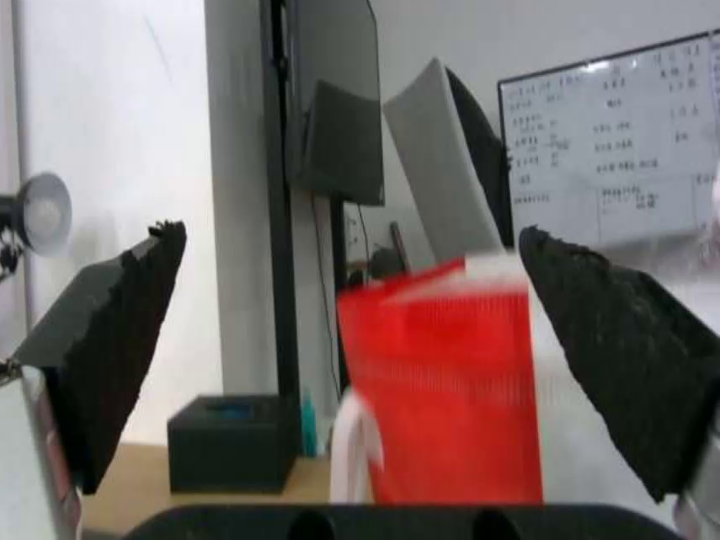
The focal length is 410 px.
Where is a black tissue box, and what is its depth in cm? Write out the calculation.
Position in the image: (230, 444)
Edges: (168, 443), (298, 443)
Size in the image = 298 − 168 = 130 px
Actual size ≈ 23.5 cm
Depth = focal length × actual size ÷ size in the image = 410 × 23.5 ÷ 130 = 74.1 cm
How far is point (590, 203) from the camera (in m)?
2.334
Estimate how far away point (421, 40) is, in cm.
273.3
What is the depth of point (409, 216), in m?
2.737
